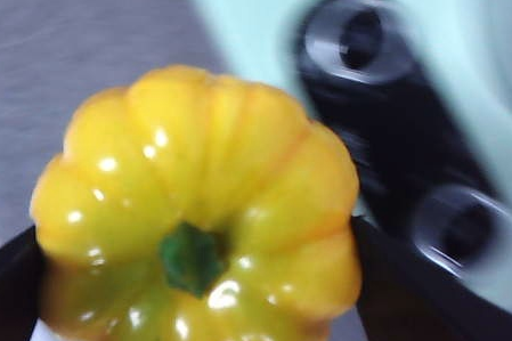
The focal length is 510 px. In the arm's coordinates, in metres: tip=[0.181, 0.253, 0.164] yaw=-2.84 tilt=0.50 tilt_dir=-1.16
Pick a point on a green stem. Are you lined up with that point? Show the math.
Green stem: at (189, 259)
Going straight down, the gripper lands at: (200, 238)
Offset right in the picture ~ 0.000 m
Offset up in the picture ~ -0.001 m
Picture right, in the arm's axes = (cos(yaw), sin(yaw)) = (cos(-2.84), sin(-2.84)) = (-0.955, -0.297)
Picture up, in the arm's axes = (-sin(yaw), cos(yaw)) = (0.297, -0.955)
Move = offset right * picture right + offset up * picture up = 0.000 * (-0.955, -0.297) + (-0.001) * (0.297, -0.955) = (0.000, 0.001) m
New position = tip + move = (0.181, 0.253) + (0.000, 0.001) = (0.181, 0.254) m
Length of the move = sqrt(0.000**2 + 0.001**2) = 0.001 m
Lined up (within 0.02 m)? 0.001 < 0.02, so yes
